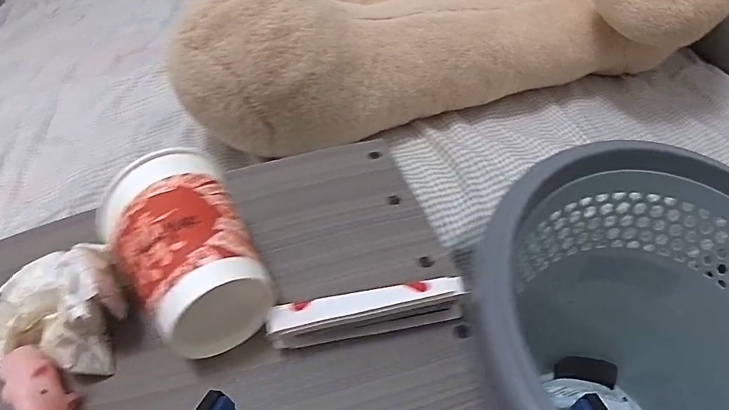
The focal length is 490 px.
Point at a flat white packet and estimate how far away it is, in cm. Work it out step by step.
Pixel: (370, 306)
Edges: (266, 331), (465, 296)
Size in pixels = √((465 - 266)² + (331 - 296)²) = 202 px
Real size ≈ 9.0 cm
Depth = focal length × real size / size in pixels = 490 × 9.0 / 202 = 21.8 cm
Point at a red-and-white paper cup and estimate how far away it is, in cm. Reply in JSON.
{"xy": [186, 254], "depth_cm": 18.3}
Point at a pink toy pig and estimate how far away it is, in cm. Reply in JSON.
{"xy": [35, 381], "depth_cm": 16.6}
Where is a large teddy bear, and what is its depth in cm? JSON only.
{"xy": [482, 1], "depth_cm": 49.4}
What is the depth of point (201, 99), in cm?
36.3
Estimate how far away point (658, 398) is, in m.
0.416
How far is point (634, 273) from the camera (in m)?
0.363
